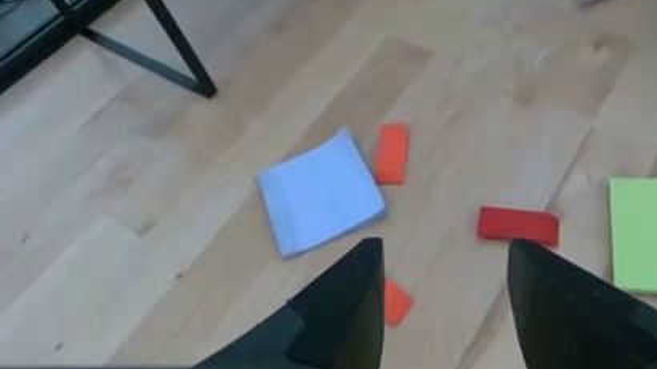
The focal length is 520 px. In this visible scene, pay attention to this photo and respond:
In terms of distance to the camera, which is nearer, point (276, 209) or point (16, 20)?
point (276, 209)

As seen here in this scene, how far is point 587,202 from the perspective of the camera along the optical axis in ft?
1.029

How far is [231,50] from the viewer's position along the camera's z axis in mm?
487

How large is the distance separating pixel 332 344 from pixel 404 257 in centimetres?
26.9

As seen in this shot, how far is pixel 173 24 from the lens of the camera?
15.60 inches

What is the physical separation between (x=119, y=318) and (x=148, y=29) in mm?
300

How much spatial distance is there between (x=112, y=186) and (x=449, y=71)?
0.911 feet

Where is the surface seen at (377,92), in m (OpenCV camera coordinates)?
(0.040, -0.074, 0.413)

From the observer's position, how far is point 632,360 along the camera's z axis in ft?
0.185

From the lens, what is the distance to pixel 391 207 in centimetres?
35.0

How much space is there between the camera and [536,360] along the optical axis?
0.285 feet

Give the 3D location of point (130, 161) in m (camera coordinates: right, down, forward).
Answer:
(-0.155, -0.019, 0.438)

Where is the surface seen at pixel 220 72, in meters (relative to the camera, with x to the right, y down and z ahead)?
(-0.093, -0.098, 0.473)

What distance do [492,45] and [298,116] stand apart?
16.8cm

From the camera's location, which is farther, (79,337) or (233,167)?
(233,167)

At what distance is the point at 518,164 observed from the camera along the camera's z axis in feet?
1.123

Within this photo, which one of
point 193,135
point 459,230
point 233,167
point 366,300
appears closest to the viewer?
point 366,300

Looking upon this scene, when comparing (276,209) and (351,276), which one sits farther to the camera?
(276,209)

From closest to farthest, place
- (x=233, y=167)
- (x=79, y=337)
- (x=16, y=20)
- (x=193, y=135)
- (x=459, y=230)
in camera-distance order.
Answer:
(x=459, y=230)
(x=79, y=337)
(x=233, y=167)
(x=193, y=135)
(x=16, y=20)

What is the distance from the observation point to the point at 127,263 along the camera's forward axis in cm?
38.2

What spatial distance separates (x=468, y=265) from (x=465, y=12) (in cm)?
24.0

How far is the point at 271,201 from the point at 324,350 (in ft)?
1.032

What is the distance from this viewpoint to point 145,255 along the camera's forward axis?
382mm
